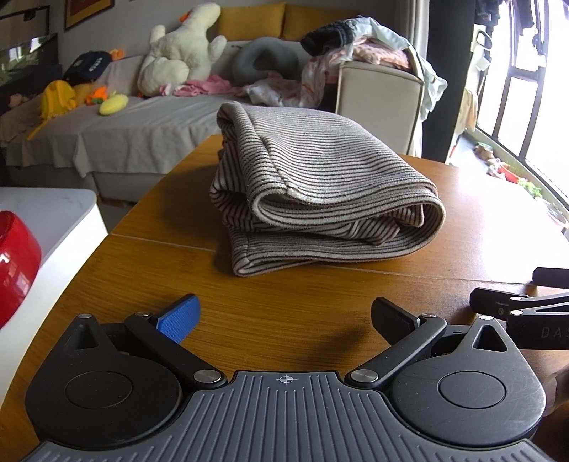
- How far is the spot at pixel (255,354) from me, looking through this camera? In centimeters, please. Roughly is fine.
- 13 centimeters
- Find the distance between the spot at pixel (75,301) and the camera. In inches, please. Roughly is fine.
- 6 inches
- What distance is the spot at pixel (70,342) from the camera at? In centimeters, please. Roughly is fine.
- 6 centimeters
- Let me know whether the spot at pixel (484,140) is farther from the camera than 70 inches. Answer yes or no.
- yes
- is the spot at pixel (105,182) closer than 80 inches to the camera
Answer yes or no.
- yes
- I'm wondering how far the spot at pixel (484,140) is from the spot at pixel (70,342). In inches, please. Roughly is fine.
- 146 inches
